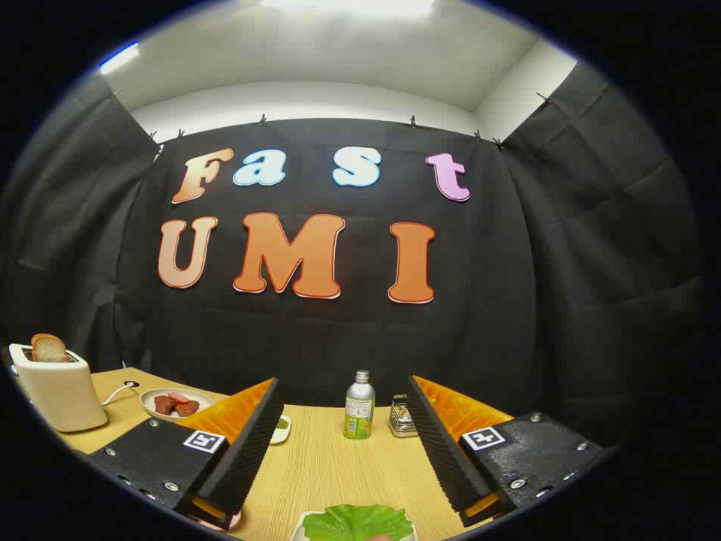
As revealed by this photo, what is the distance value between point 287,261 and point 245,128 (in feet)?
3.013

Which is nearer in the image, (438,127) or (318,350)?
(318,350)

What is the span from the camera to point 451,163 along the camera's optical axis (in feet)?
3.216

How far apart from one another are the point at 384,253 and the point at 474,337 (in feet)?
1.550

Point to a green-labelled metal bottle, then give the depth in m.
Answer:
[359, 406], 0.422 m

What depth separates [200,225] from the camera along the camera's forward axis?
82.2cm

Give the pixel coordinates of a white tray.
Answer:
(303, 524)

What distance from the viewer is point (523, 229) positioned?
876mm

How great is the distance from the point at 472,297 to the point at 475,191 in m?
0.531

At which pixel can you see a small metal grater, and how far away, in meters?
(402, 417), 0.426 meters

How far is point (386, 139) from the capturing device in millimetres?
990

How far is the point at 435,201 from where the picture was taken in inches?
35.91

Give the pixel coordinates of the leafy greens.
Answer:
[356,522]

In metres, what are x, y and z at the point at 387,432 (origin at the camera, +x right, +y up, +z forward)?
(0.068, -0.407, 0.430)

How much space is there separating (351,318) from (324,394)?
1.012 ft

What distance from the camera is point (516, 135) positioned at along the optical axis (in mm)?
948

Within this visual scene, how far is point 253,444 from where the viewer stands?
0.069 metres

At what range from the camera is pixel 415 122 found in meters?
1.107

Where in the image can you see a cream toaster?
(59, 391)

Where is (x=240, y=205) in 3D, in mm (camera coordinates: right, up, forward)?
(-461, 296, 852)

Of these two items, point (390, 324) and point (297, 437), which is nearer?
point (297, 437)

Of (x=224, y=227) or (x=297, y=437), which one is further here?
(x=224, y=227)
